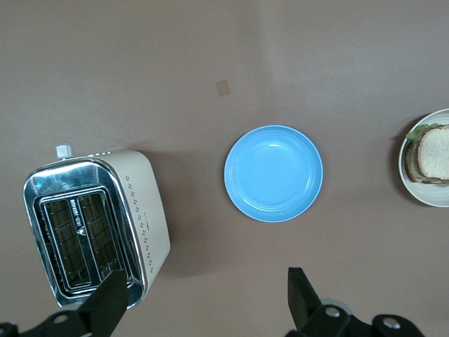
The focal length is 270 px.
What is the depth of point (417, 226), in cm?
58.1
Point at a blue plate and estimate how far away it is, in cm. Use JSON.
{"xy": [273, 166], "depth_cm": 56.0}
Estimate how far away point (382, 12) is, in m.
0.52
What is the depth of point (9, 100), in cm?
56.0
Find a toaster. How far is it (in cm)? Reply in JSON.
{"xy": [94, 205], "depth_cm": 41.3}
